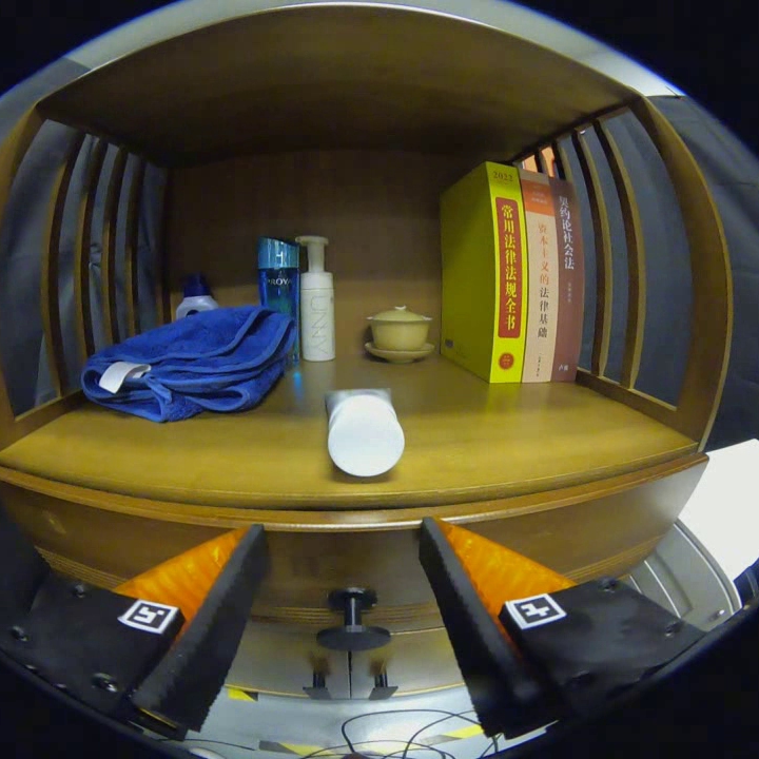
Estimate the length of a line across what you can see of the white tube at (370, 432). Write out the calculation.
Real size ≈ 4.0 cm
Opposite edges: (327, 434), (403, 432)
Size in the image = sqrt((403 - 327)^2 + (434 - 432)^2) = 76 px
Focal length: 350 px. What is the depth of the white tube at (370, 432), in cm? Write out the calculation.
Distance = focal length * real size / size in the image = 350 * 4.0 / 76 = 18.4 cm
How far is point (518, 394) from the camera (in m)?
0.311
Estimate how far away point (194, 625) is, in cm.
6.5
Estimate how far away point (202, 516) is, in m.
0.152
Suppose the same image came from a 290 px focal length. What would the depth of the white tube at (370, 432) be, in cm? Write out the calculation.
Distance = focal length * real size / size in the image = 290 * 4.0 / 76 = 15.3 cm
